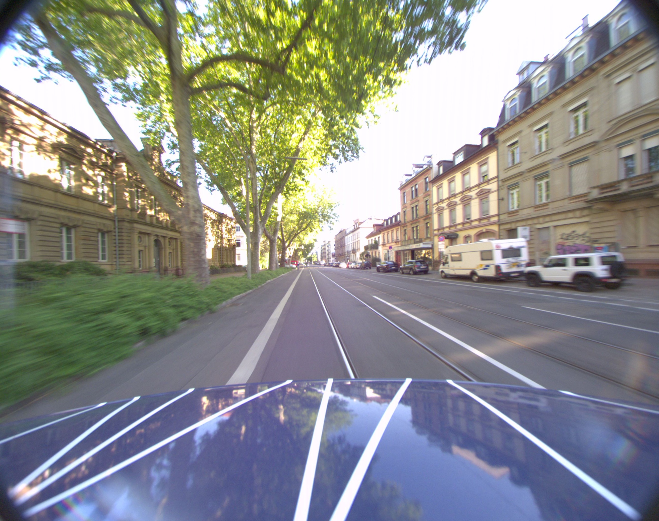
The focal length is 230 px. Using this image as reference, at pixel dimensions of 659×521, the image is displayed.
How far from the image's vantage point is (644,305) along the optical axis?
8.12 metres

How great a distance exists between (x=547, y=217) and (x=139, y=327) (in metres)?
23.9

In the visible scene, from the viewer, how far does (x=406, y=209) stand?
4052 centimetres

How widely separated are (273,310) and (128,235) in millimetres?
17921

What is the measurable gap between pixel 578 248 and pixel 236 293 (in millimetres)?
21733

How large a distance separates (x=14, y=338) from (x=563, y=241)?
24.7 metres

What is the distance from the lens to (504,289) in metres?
12.8

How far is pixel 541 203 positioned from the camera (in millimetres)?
18136

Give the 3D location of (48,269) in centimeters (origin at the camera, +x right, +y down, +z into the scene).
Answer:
(-1419, 34, 1163)

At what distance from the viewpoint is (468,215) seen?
84.3 ft

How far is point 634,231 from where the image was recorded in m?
12.9

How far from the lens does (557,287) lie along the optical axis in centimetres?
1255

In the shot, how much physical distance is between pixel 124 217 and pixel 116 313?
18956mm

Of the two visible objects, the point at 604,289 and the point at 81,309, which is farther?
the point at 604,289

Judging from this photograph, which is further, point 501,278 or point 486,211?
point 486,211

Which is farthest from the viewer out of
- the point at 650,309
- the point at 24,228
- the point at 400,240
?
the point at 400,240

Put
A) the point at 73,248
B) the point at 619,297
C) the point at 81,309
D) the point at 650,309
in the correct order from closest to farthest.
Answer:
the point at 81,309, the point at 650,309, the point at 619,297, the point at 73,248

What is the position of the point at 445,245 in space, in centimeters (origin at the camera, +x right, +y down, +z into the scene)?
(1206, -182, 2438)

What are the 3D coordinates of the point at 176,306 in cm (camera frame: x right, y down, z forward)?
(-407, 113, 609)

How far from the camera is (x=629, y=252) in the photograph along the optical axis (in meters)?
12.9

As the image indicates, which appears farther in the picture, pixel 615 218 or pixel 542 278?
pixel 615 218

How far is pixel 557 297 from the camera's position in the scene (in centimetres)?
988

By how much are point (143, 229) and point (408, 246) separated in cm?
3247
